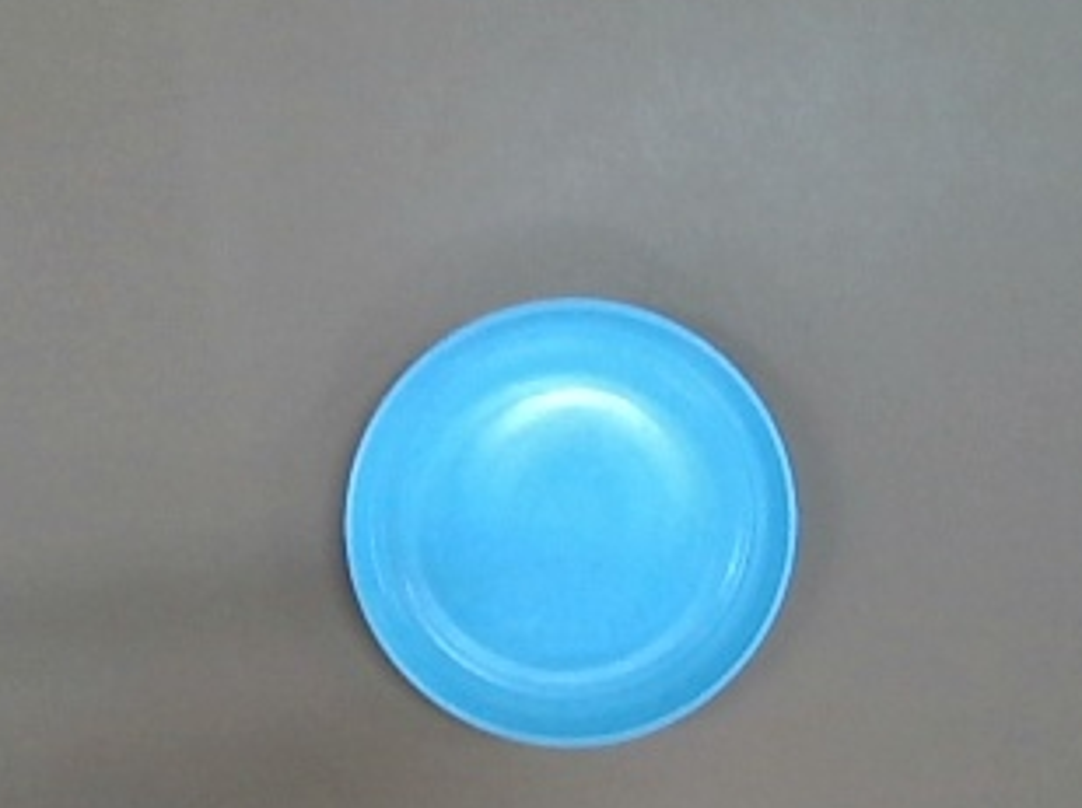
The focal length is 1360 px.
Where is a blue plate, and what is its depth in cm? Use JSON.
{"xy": [576, 491], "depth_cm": 61.1}
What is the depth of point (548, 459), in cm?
60.9
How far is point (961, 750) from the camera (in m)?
0.633
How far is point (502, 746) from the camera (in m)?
0.638
